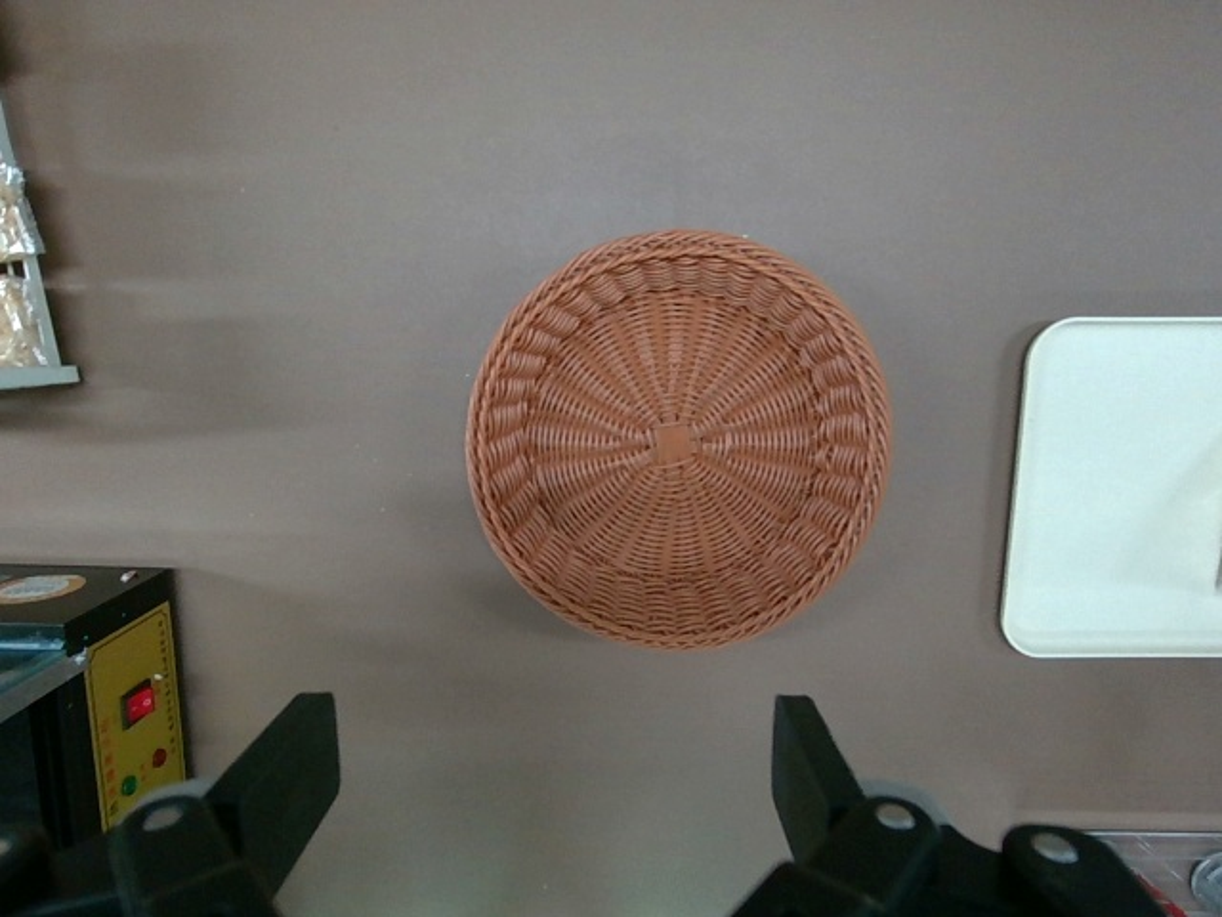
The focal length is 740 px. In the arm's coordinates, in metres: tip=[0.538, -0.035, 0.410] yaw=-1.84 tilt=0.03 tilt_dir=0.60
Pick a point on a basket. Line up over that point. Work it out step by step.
Basket: at (678, 440)
Where the gripper would land: (607, 459)
Offset right in the picture: about 0.053 m
Offset up in the picture: about 0.015 m
Picture right, in the arm's axes = (cos(yaw), sin(yaw)) = (cos(-1.84), sin(-1.84)) = (-0.266, -0.964)
Picture up, in the arm's axes = (-sin(yaw), cos(yaw)) = (0.964, -0.266)
Move = offset right * picture right + offset up * picture up = 0.053 * (-0.266, -0.964) + 0.015 * (0.964, -0.266) = (0.000, -0.055) m
Target = tip + move = (0.538, -0.035) + (0.000, -0.055) = (0.538, -0.090) m
Length of the move = sqrt(0.000^2 + (-0.055)^2) = 0.055 m
Lined up to begin with (within 0.02 m)? 0.055 >= 0.02, so no
